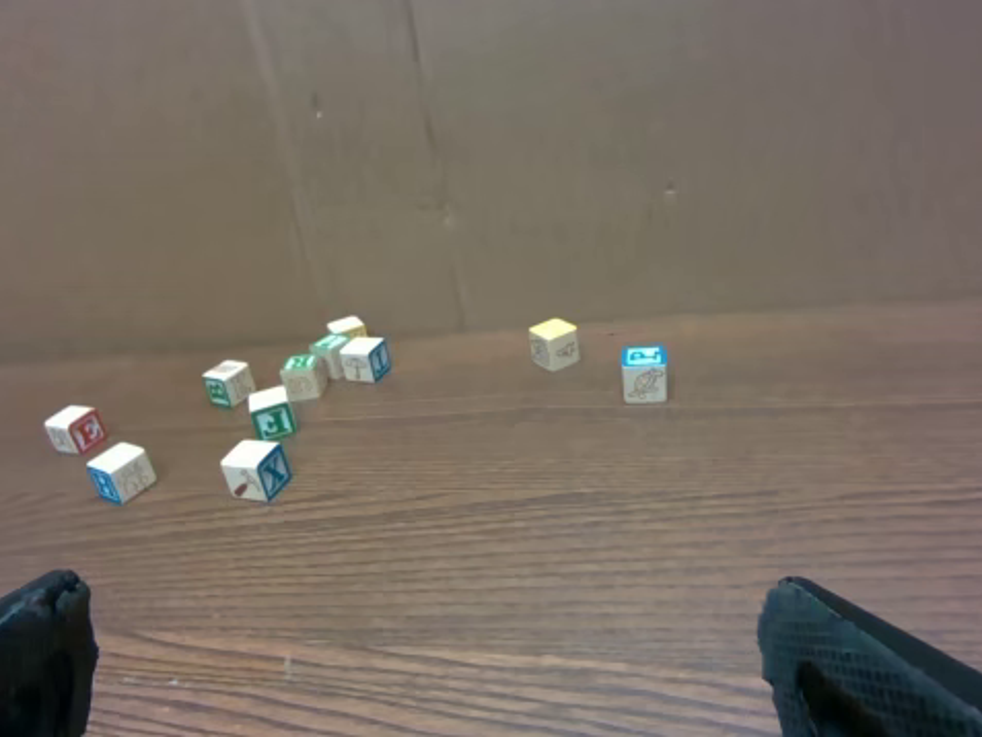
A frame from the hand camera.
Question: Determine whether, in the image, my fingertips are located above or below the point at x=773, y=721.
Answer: above

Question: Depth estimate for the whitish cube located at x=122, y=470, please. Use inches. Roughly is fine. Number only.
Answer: 19

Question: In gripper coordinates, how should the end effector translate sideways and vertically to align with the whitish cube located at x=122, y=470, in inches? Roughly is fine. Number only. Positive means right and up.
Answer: [-9, -8]

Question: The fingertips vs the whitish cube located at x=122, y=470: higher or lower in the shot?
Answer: lower

